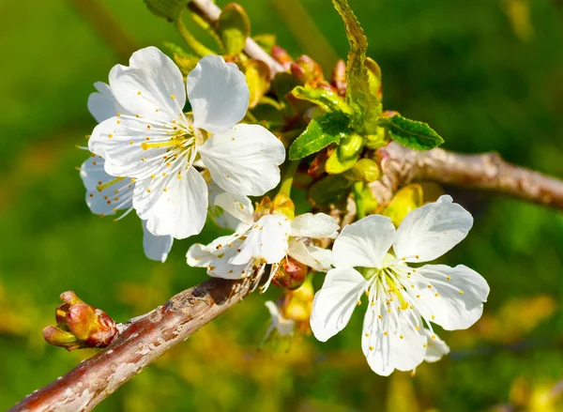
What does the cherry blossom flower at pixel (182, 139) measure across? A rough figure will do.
3 cm

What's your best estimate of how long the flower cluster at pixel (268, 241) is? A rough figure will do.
6 cm

